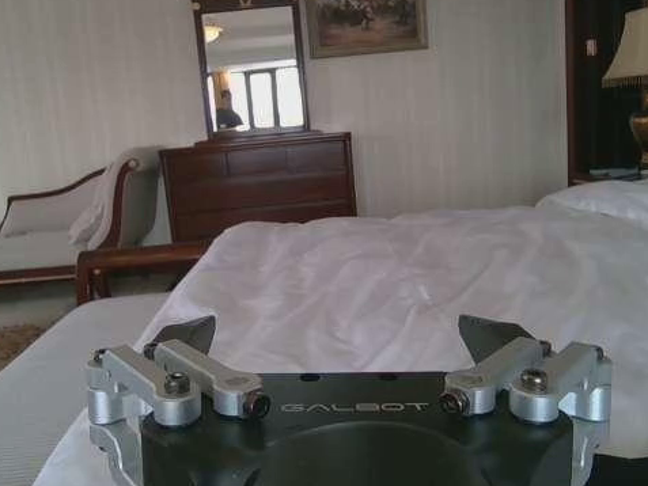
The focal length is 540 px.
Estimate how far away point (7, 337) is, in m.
2.730
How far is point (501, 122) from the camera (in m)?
3.738
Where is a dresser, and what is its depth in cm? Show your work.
Pixel: (294, 177)
Endpoints: (167, 195), (351, 168)
Apparent span = sqrt((351 - 167)^2 + (195 - 168)^2) = 186 px
Physical span ≈ 113.7 cm
Distance from the camera = focal length * physical span / apparent span = 540 * 113.7 / 186 = 330.1 cm
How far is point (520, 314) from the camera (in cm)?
82.4
